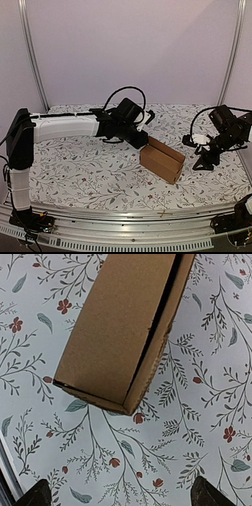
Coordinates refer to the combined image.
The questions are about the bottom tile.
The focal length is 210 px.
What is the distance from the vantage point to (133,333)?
134 millimetres

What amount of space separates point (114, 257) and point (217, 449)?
0.231 metres

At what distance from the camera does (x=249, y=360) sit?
0.240 meters

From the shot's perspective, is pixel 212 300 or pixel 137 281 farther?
pixel 212 300

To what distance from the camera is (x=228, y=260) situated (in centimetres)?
25.0

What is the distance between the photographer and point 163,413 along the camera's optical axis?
0.749ft

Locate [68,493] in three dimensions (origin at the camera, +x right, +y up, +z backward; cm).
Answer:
(-6.6, -13.2, -21.5)

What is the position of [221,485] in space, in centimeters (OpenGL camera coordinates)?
(12.3, -13.5, -22.7)

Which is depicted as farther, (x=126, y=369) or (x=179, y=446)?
(x=179, y=446)

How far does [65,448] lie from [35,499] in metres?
0.151

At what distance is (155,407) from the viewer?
8.98 inches

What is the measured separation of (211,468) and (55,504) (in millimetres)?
195

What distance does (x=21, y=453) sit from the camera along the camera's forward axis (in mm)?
214

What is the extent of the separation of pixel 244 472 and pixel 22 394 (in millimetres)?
294

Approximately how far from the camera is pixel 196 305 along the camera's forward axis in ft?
0.788

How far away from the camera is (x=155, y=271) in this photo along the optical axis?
5.42 inches
